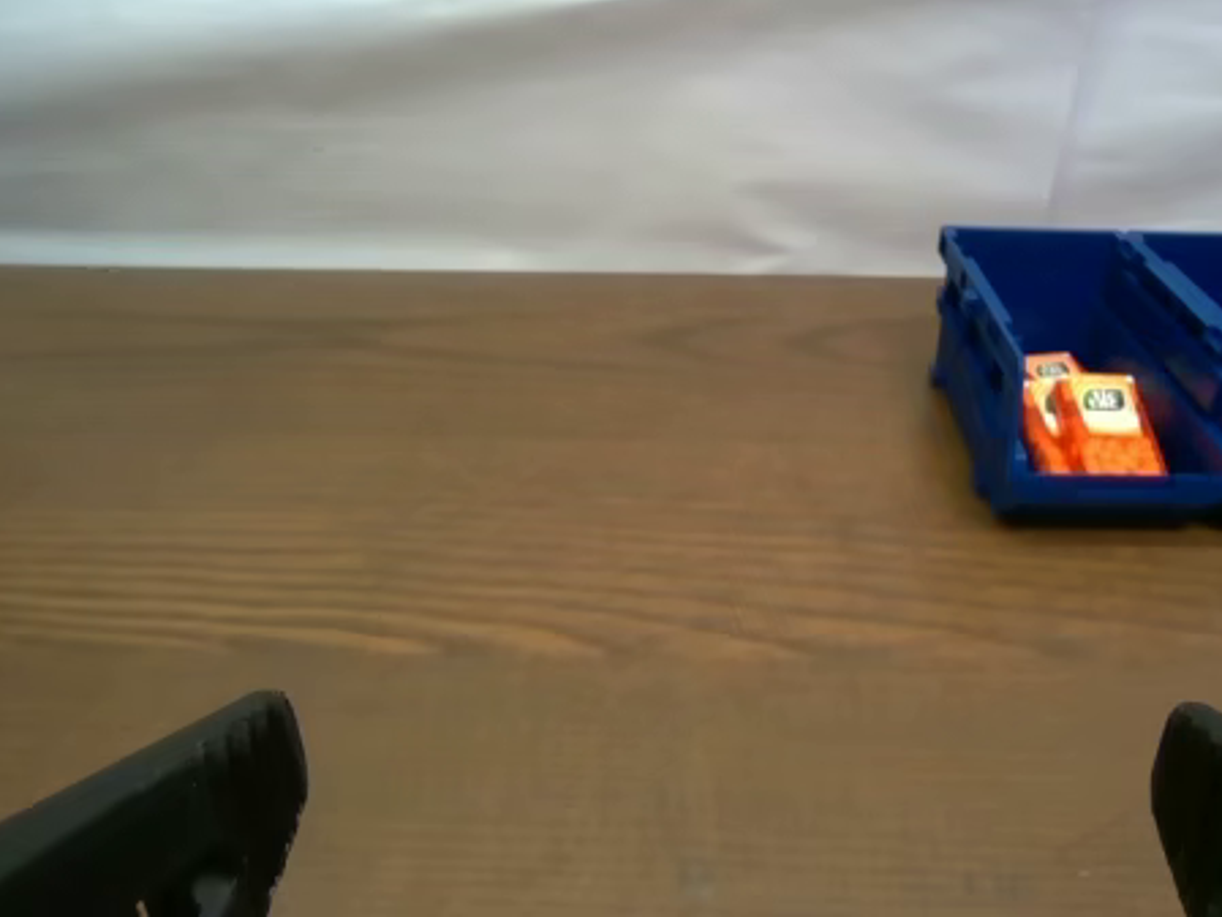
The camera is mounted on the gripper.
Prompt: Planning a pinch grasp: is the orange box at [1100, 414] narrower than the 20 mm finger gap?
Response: No

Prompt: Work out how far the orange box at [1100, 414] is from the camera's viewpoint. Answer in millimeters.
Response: Around 386 mm

